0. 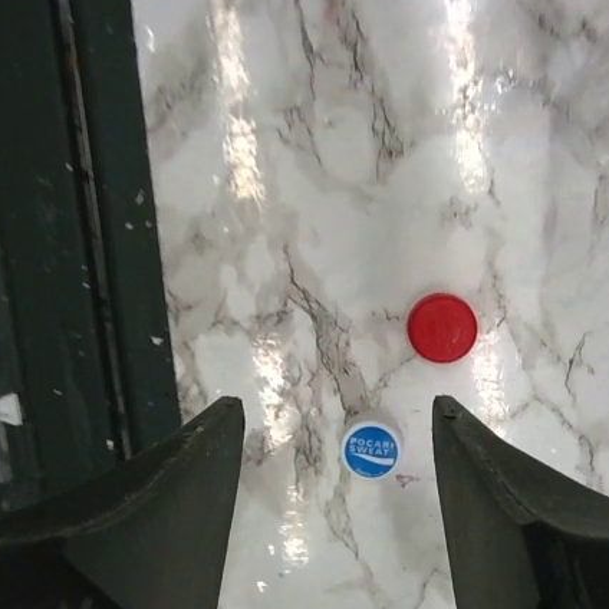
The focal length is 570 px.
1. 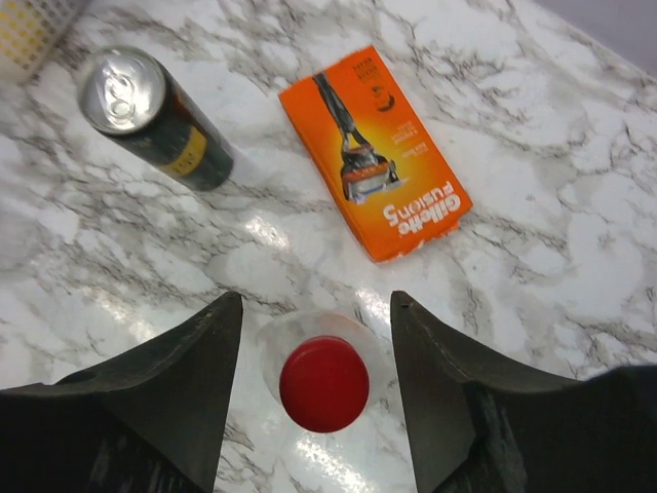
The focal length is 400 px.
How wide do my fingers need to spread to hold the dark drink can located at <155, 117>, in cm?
5.1

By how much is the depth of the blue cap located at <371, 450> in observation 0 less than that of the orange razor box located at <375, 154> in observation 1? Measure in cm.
9.6

